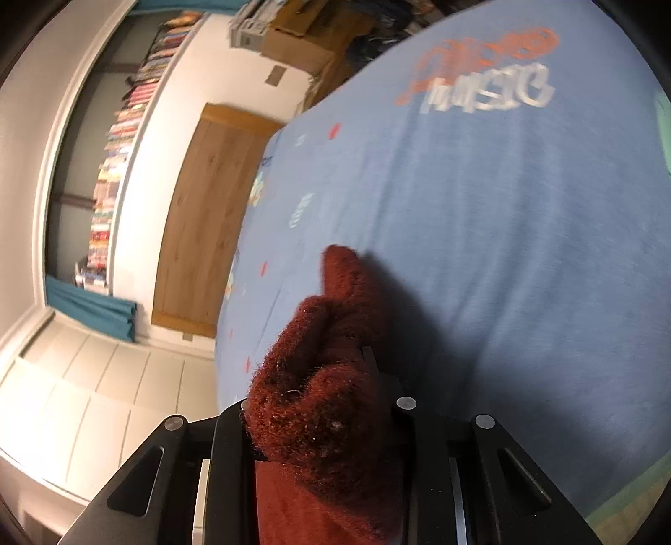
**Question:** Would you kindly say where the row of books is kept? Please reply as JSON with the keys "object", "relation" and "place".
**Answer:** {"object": "row of books", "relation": "in", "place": "recess in the wall"}

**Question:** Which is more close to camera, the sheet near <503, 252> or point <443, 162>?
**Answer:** The sheet near <503, 252>.

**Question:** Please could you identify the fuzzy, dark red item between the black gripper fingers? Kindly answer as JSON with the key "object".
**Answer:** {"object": "bunched-up piece of fuzzy fabric"}

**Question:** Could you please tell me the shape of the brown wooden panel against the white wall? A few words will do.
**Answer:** Flat and rectangular

